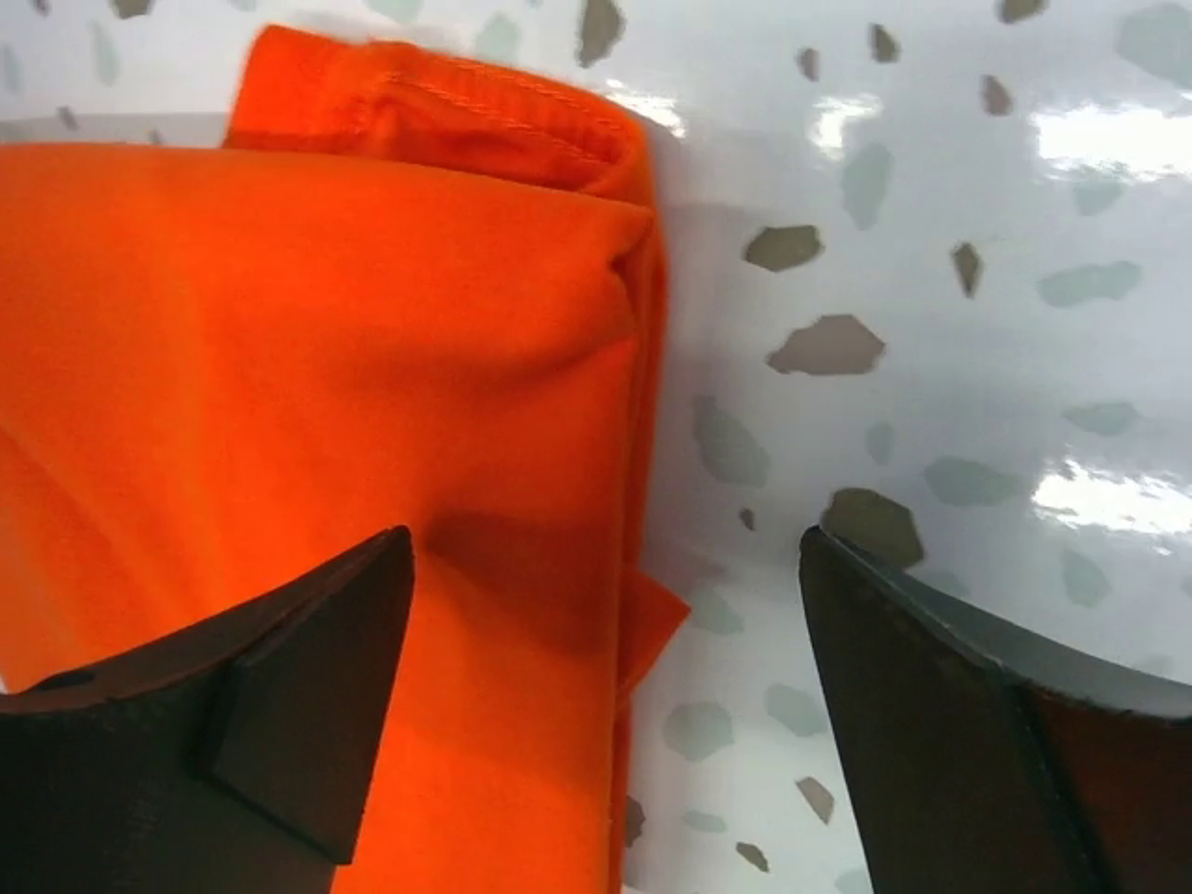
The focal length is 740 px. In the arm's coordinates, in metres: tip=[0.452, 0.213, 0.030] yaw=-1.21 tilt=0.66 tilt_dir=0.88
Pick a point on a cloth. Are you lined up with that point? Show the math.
Cloth: at (354, 321)
Going straight down, the gripper lands at: (604, 546)
Error right in the image: about -0.043 m
Error up in the image: about 0.046 m
Image right, in the arm's axes = (cos(yaw), sin(yaw)) = (cos(-1.21), sin(-1.21)) = (0.353, -0.936)
Image up, in the arm's axes = (-sin(yaw), cos(yaw)) = (0.936, 0.353)
Move = error right * image right + error up * image up = -0.043 * (0.353, -0.936) + 0.046 * (0.936, 0.353) = (0.028, 0.056) m
Target = tip + move = (0.452, 0.213) + (0.028, 0.056) = (0.480, 0.269) m
Distance to move = sqrt(0.028^2 + 0.056^2) = 0.063 m
Lined up (within 0.02 m)? 0.063 >= 0.02, so no
